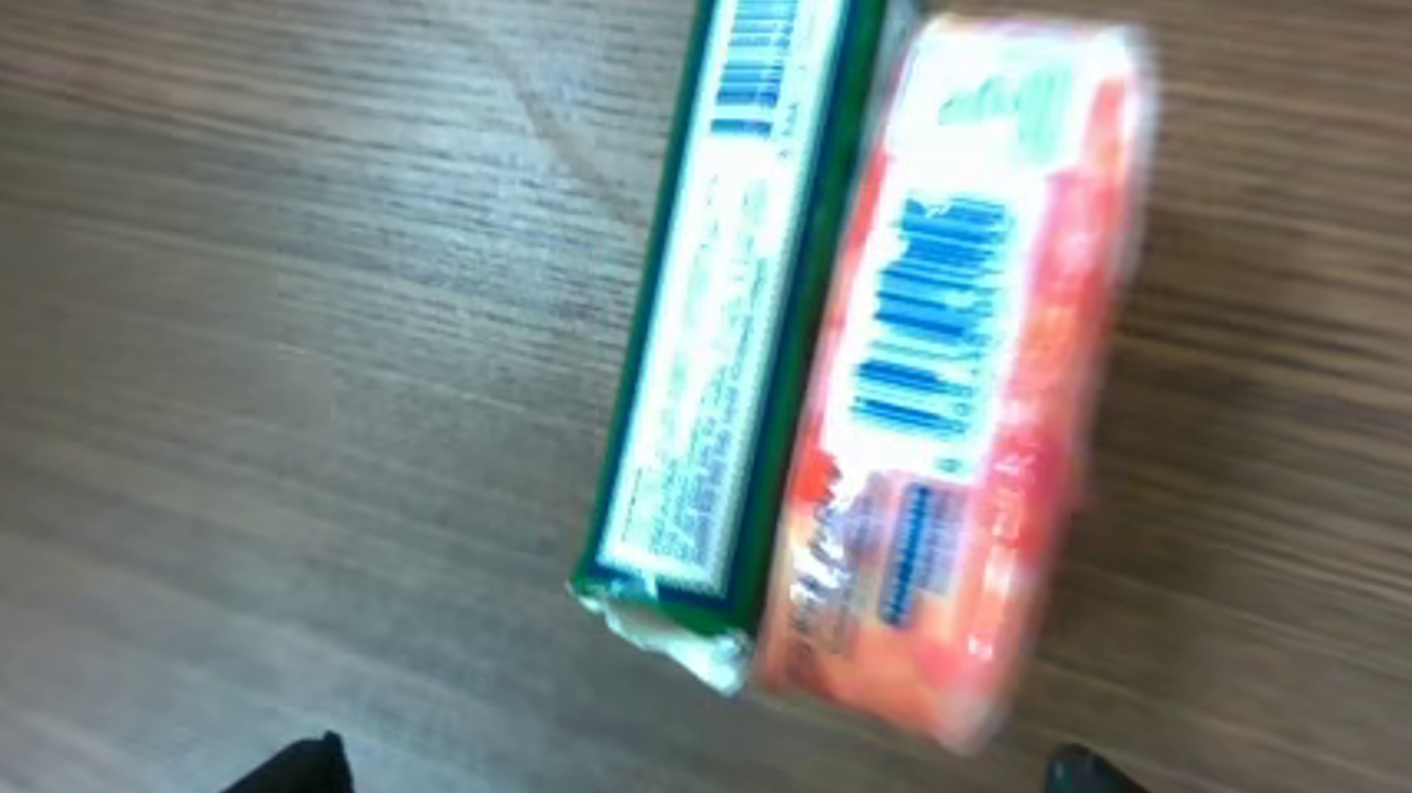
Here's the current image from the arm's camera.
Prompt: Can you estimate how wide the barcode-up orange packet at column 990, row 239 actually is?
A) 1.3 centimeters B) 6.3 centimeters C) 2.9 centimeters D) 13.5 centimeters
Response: C

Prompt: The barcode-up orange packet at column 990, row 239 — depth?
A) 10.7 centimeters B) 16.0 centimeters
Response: A

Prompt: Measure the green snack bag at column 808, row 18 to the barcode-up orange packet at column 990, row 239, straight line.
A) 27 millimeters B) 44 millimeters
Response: B

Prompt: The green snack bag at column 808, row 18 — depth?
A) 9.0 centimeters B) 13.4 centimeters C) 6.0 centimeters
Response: B

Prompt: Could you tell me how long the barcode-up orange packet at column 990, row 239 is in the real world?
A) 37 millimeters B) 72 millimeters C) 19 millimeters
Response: B

